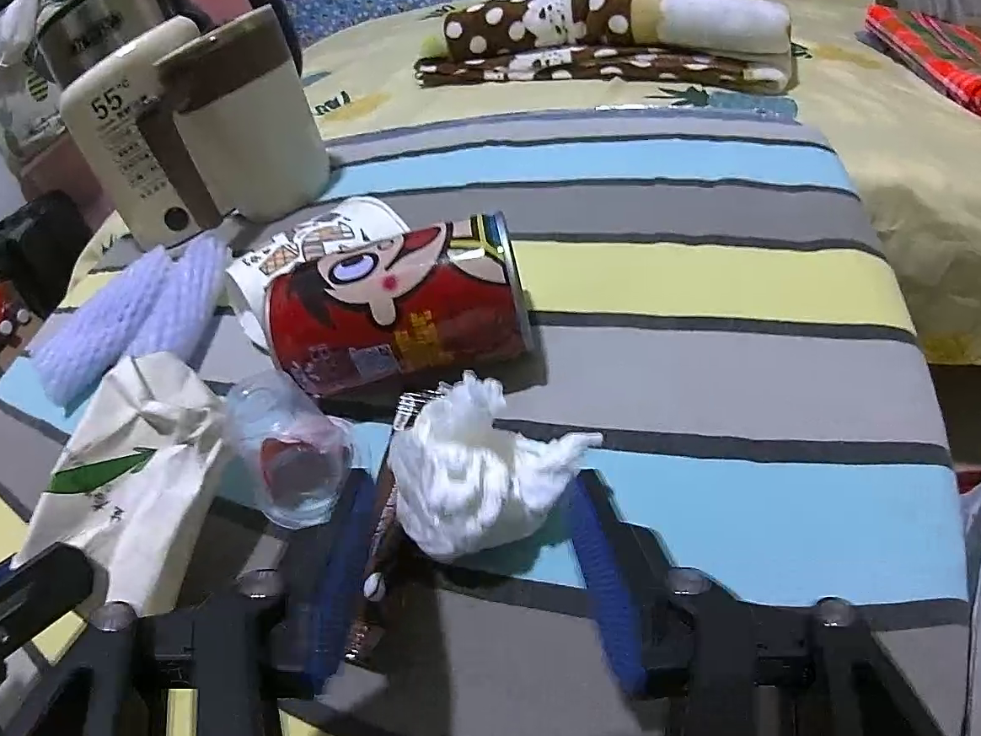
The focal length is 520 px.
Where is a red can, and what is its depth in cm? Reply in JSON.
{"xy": [435, 297], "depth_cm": 17.0}
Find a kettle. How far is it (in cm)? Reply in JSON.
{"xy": [131, 0], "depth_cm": 25.7}
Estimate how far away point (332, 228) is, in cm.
24.4
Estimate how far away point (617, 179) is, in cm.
26.2
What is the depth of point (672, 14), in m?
0.480
